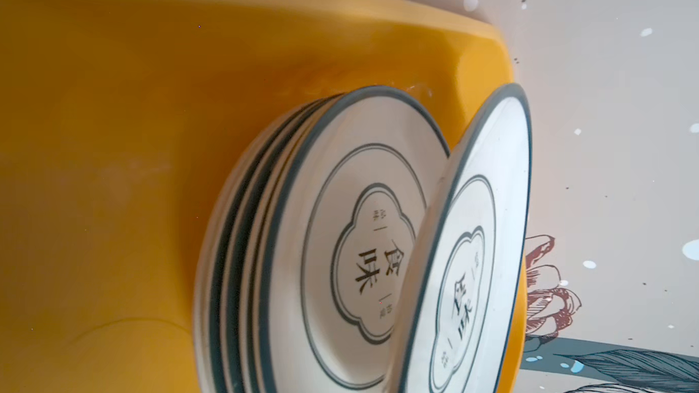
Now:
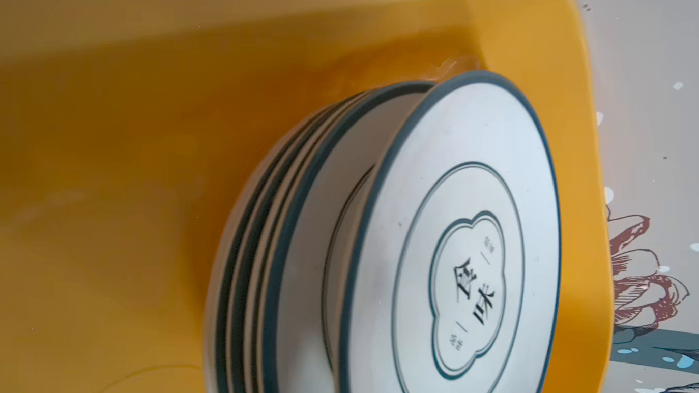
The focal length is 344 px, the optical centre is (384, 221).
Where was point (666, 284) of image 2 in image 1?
[565, 297]
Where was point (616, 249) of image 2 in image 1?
[529, 265]
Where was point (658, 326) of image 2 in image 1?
[558, 334]
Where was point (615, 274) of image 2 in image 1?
[528, 287]
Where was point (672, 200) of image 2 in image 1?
[571, 224]
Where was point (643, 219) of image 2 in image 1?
[550, 239]
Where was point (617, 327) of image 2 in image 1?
[527, 336]
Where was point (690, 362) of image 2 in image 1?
[581, 367]
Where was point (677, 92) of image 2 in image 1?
[577, 136]
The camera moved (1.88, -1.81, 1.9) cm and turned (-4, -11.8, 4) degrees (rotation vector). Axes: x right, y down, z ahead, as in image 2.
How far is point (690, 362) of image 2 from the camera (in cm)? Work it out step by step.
Match in image 1: (581, 367)
Lens distortion: small, but non-square pixels can throw off triangulation
Estimated depth ~ 38.0 cm
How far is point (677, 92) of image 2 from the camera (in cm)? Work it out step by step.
Match in image 1: (577, 136)
Lens distortion: small, but non-square pixels can throw off triangulation
Estimated depth ~ 20.4 cm
